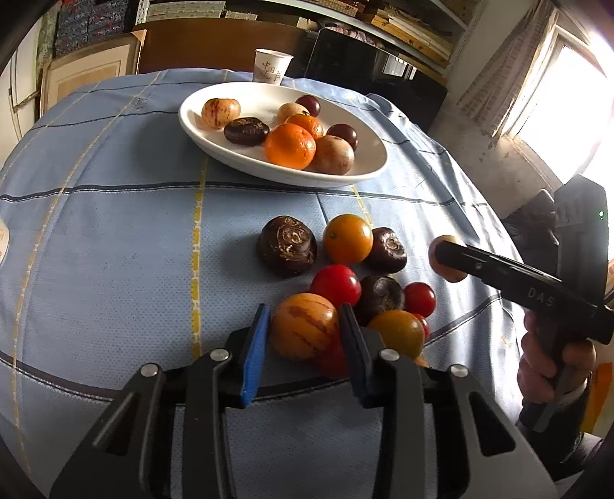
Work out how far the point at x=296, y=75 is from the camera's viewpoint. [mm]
999mm
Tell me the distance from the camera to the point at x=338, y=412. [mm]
118mm
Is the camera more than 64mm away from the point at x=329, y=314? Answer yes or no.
yes
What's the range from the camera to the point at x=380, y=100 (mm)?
566mm
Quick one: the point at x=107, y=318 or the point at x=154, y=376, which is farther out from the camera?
the point at x=107, y=318
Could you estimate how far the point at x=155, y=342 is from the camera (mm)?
111mm
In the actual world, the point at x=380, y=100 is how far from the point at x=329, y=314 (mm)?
693mm
